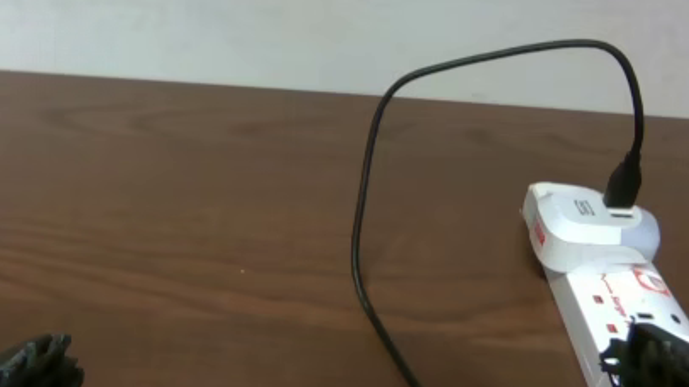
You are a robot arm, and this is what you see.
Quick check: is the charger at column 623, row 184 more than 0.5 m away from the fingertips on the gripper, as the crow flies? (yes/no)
no
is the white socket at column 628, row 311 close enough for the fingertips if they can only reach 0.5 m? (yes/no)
yes
